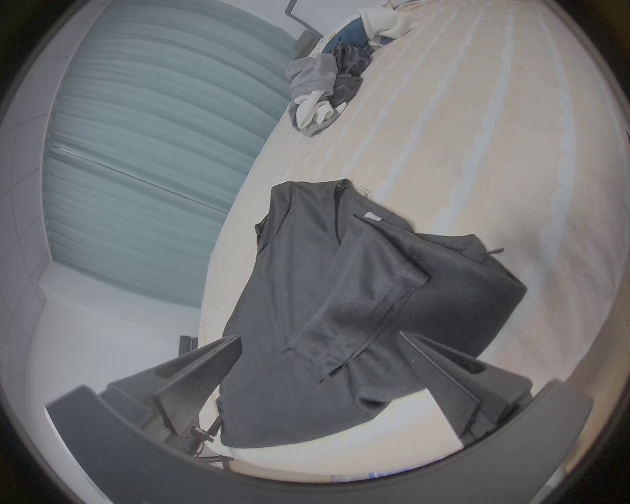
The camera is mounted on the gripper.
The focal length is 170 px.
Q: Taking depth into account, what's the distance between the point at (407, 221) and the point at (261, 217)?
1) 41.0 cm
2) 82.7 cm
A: 1
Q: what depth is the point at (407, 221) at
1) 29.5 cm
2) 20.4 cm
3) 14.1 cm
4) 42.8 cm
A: 3
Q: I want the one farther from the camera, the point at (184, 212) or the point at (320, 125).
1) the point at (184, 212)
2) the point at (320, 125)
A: 1
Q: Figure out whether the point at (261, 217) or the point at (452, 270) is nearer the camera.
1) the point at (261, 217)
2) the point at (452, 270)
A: 2
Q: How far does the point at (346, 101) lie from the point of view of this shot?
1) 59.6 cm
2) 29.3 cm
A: 2
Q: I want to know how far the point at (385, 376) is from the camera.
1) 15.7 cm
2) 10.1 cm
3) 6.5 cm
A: 2
